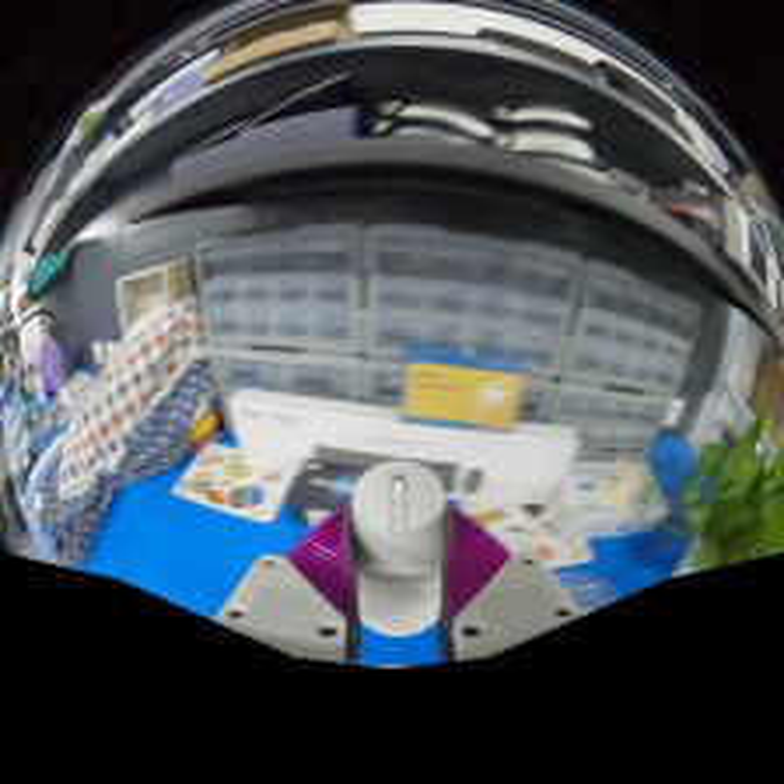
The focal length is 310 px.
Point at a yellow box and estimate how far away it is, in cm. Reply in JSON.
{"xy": [460, 393], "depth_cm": 36.7}
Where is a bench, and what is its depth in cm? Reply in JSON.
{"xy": [159, 533], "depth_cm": 33.0}
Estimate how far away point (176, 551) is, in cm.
31.5
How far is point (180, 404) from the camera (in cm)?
45.1
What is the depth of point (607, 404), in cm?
41.0
